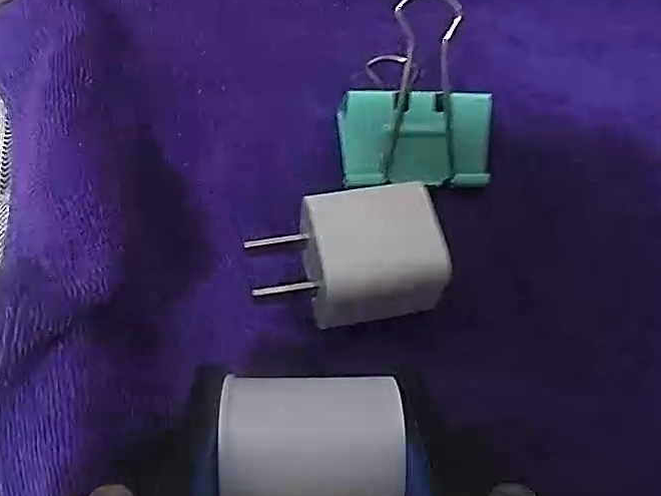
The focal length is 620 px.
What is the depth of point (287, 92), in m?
0.180
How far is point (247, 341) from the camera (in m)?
0.140
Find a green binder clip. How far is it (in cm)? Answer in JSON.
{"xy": [416, 134], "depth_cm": 16.2}
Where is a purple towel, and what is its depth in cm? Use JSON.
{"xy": [569, 333], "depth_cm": 14.9}
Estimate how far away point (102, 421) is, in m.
0.103
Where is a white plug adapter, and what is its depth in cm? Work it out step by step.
Location: (376, 255)
Edges: (337, 192), (359, 322)
Span in the image = sqrt((359 - 337)^2 + (322 - 192)^2) = 132 px
Real span: about 3.0 cm
Depth = focal length * real span / span in the image = 620 * 3.0 / 132 = 14.1 cm
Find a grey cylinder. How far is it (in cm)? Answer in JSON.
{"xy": [310, 453], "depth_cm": 9.4}
